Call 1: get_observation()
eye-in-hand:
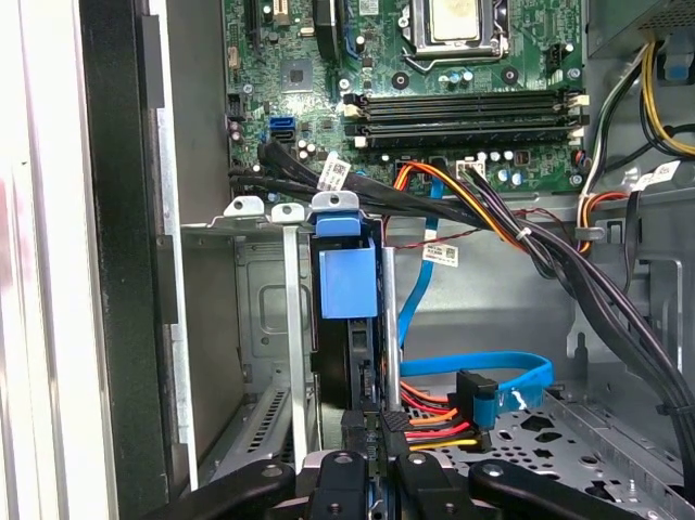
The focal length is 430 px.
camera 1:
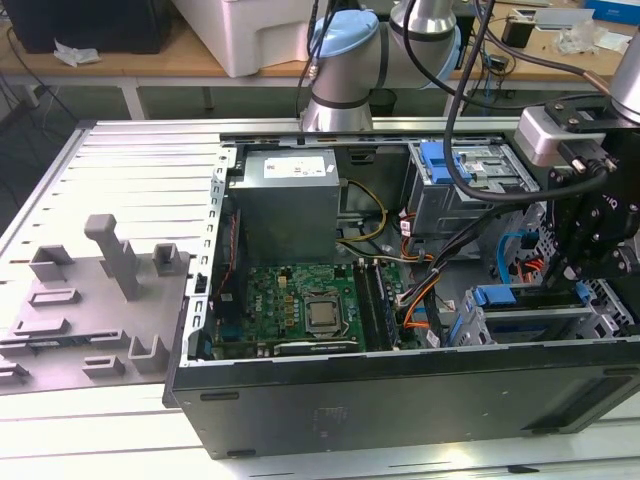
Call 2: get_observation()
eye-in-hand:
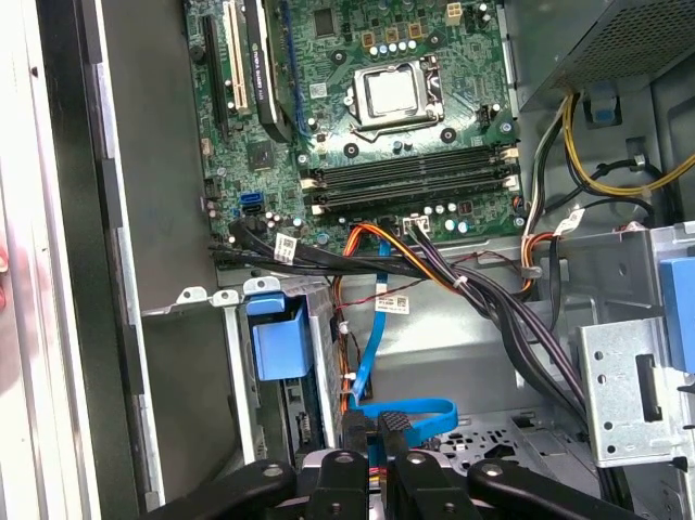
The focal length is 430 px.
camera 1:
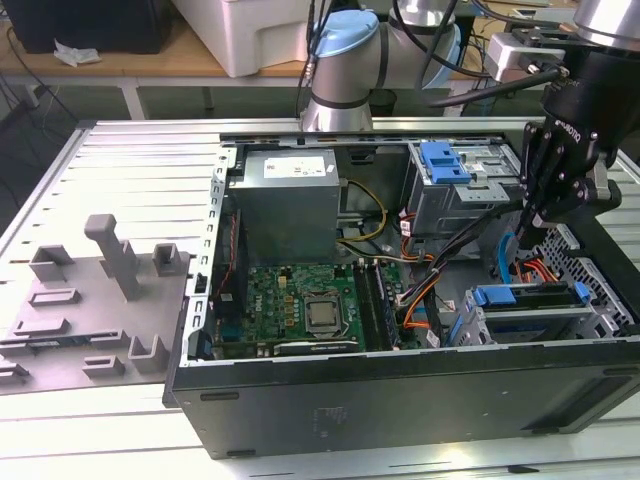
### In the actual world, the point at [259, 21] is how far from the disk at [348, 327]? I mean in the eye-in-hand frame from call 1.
About 238 millimetres apart.

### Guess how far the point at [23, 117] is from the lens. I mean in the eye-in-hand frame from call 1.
Estimated at 321 millimetres.

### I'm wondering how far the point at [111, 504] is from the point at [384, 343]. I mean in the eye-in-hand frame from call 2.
Best guess: 218 millimetres.

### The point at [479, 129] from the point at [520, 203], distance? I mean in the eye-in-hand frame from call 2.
Just about 65 millimetres.

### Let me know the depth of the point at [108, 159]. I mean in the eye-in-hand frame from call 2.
195 millimetres, roughly.

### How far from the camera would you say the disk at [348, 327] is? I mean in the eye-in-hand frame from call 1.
169 millimetres from the camera.

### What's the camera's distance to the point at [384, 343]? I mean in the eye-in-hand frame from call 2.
Roughly 353 millimetres from the viewpoint.

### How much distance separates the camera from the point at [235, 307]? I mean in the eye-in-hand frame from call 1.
Depth: 310 millimetres.

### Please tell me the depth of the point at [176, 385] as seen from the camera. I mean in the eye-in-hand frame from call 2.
Around 260 millimetres.

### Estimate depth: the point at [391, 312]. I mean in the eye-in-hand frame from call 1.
Estimated at 175 millimetres.

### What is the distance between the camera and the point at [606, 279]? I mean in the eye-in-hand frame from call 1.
The depth is 224 millimetres.

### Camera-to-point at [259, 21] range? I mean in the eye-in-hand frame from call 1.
294 millimetres from the camera.

